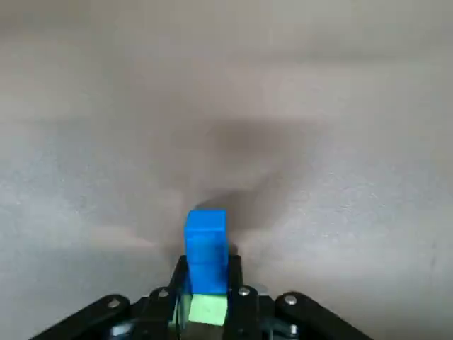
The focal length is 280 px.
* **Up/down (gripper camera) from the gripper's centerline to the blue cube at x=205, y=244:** up
